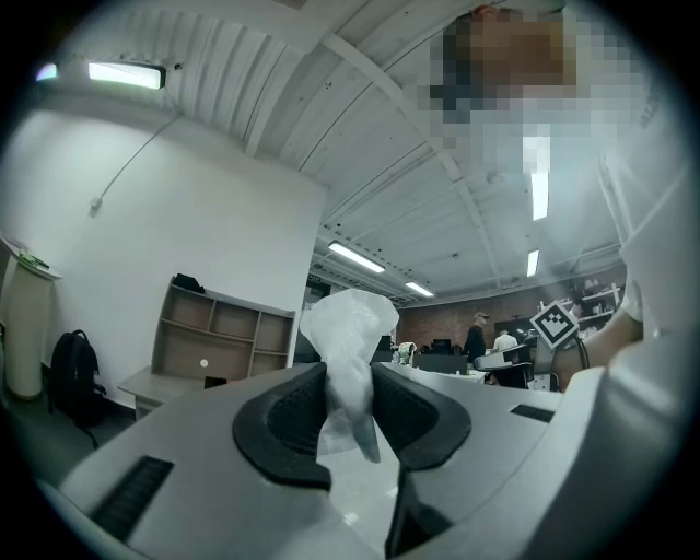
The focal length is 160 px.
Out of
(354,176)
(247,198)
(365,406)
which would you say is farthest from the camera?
(354,176)

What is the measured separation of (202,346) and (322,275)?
348.5 cm

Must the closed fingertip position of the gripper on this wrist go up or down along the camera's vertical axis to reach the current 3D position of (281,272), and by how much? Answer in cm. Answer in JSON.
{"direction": "up", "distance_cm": 10.5}

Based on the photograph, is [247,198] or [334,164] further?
[334,164]

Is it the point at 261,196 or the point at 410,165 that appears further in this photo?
the point at 410,165

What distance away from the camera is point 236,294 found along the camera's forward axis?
1.056 meters

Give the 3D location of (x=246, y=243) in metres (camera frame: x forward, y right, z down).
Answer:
(1.174, -0.823, -0.286)

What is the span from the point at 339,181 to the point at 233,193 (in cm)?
121.0

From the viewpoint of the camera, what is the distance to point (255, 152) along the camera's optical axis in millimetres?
1343

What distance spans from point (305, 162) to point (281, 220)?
823 mm

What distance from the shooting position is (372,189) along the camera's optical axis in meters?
1.917

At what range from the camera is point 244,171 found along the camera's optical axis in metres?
1.242

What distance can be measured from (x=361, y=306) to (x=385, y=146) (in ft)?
6.166

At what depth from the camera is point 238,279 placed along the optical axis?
1.088 meters

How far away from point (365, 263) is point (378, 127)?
198.6 cm

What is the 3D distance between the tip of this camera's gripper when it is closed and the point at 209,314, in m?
1.232

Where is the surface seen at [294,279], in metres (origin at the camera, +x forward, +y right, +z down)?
(1.403, -0.482, 0.005)

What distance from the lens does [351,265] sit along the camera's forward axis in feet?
12.793

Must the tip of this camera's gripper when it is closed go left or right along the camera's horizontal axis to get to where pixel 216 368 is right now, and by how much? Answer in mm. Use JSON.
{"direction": "left", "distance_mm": 918}

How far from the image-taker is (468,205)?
1.620 m

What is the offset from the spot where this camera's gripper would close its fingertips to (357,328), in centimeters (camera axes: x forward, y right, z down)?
(0.0, -0.3, -1.9)

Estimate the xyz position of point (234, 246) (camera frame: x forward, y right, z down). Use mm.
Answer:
(1105, -887, -250)

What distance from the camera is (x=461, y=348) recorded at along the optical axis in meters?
4.032

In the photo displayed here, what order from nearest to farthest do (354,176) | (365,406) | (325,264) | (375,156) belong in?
(365,406) < (375,156) < (354,176) < (325,264)

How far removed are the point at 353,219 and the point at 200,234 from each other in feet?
6.644

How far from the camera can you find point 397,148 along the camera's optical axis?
1.363 m

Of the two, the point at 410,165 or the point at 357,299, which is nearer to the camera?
the point at 357,299
